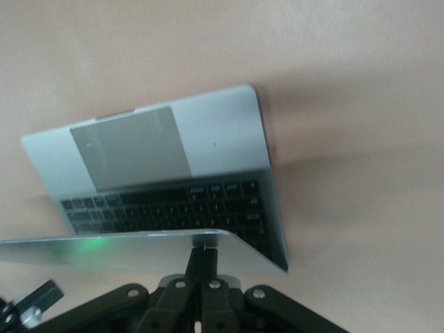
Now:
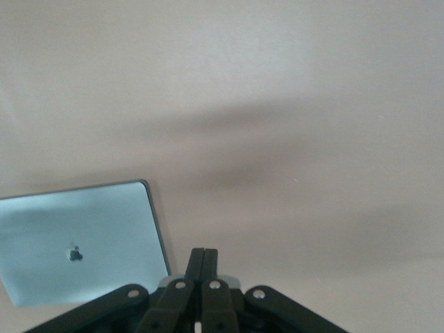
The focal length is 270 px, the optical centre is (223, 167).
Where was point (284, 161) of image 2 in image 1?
out of view
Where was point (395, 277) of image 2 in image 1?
out of view
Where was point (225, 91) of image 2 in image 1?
out of view
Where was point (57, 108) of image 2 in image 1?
out of view
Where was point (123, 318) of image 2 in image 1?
on the gripper
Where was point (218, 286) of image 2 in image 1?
on the gripper
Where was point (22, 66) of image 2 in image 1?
out of view
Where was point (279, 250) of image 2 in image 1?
out of view
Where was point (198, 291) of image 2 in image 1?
on the gripper
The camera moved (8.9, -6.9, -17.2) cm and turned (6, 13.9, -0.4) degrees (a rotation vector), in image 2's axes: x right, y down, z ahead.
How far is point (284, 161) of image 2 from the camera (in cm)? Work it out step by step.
Same point in image 1: out of view, so can't triangulate
Depth by eye ≈ 40.2 cm
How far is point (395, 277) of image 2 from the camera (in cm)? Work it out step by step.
Same point in image 1: out of view, so can't triangulate
Depth by eye ≈ 45.2 cm
